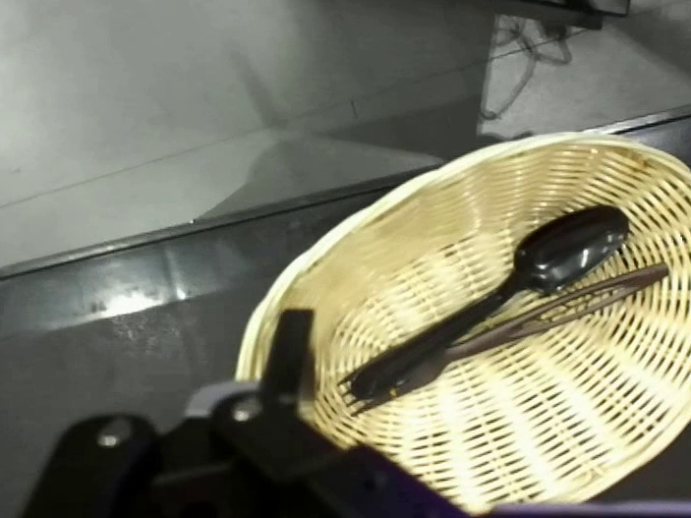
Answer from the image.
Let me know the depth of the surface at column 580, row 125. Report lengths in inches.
Its depth is about 45.1 inches.
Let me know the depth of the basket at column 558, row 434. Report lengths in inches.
Its depth is about 13.3 inches.
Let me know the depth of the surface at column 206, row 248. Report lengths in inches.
Its depth is about 14.1 inches.
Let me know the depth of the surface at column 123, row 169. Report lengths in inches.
Its depth is about 44.8 inches.
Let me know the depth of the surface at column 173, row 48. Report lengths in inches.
Its depth is about 44.1 inches.
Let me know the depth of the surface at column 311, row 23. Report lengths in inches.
Its depth is about 44.0 inches.
